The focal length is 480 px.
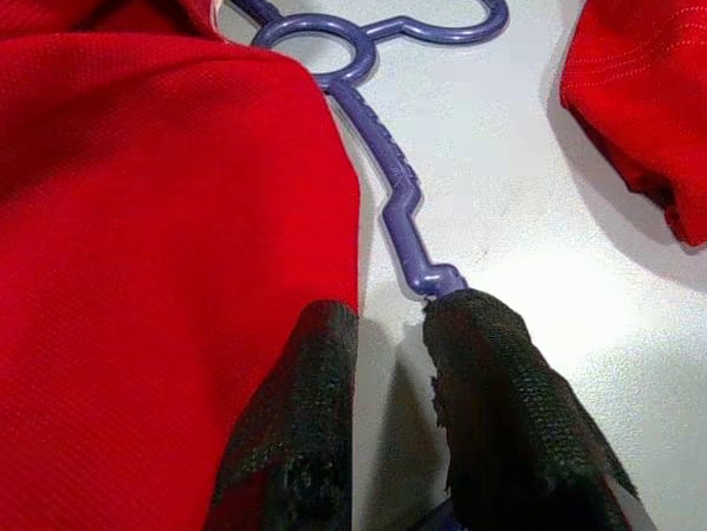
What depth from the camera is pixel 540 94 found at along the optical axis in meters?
0.171

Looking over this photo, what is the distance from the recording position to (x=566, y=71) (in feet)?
0.548

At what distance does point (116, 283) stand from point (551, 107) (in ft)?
0.495

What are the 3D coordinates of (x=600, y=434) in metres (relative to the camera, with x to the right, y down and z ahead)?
(0.034, 0.023, 0.064)

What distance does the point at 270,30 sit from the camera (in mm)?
175

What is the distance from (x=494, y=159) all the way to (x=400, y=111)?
0.119ft

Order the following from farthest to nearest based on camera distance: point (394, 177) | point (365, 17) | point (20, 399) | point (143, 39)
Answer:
point (365, 17)
point (394, 177)
point (143, 39)
point (20, 399)

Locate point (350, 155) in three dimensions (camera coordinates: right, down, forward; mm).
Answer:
(-1, -35, 149)

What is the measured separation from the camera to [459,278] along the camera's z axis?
0.123m

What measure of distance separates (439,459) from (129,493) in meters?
0.060

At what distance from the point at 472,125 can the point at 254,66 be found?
7.5 centimetres

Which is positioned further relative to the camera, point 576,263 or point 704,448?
point 576,263

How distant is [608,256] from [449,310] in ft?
0.202

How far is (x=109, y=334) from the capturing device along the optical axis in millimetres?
97

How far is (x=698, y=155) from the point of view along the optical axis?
0.125 meters

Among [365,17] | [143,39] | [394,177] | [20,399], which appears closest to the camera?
[20,399]

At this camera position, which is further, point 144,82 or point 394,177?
point 394,177

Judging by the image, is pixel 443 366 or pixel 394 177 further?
pixel 394 177

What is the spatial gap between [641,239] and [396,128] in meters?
0.082

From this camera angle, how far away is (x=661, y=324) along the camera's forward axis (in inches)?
4.81

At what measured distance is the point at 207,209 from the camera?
11.6 cm

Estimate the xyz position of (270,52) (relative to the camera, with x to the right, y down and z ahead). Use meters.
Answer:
(-0.023, -0.059, 0.131)

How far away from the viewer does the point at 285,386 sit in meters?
0.070
